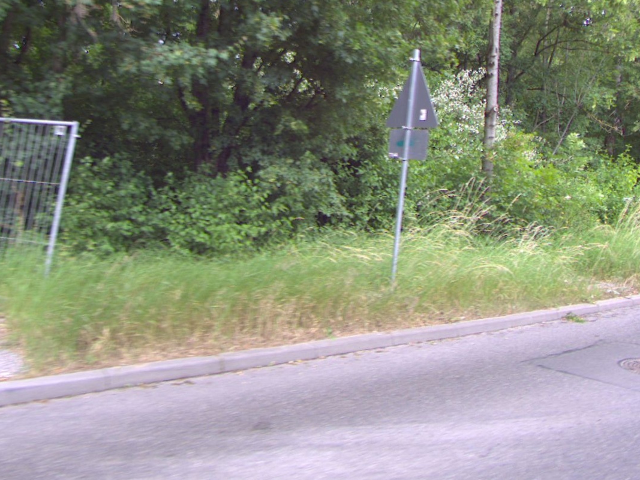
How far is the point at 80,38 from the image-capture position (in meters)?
6.24

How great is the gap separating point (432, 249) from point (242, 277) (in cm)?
366

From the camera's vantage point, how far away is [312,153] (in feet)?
31.8

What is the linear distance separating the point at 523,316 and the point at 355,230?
10.2ft

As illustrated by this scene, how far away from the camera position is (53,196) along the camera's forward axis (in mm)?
6878

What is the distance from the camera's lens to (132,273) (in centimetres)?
527

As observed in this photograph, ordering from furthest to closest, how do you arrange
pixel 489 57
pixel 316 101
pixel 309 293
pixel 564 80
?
1. pixel 564 80
2. pixel 489 57
3. pixel 316 101
4. pixel 309 293

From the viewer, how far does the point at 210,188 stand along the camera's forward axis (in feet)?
25.6

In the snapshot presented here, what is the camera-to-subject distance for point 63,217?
6.61 meters

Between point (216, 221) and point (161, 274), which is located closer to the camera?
point (161, 274)

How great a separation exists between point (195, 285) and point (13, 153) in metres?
2.77

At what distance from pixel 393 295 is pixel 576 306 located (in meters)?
3.17

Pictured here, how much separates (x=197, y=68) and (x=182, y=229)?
8.05ft

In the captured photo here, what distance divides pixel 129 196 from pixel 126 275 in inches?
101

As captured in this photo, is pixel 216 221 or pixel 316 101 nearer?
pixel 216 221

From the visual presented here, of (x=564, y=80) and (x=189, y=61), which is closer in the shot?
(x=189, y=61)

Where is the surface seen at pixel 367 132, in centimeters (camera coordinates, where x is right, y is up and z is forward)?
(86, 196, 1132)

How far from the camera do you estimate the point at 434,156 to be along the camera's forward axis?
12.4 meters

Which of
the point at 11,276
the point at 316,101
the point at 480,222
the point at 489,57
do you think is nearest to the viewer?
the point at 11,276

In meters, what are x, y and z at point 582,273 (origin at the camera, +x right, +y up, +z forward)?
(3.71, -0.44, 9.21)

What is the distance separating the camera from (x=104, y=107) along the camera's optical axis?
717cm

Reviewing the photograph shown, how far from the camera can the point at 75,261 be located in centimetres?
572

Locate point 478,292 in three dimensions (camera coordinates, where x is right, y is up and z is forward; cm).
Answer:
(193, -61, 780)
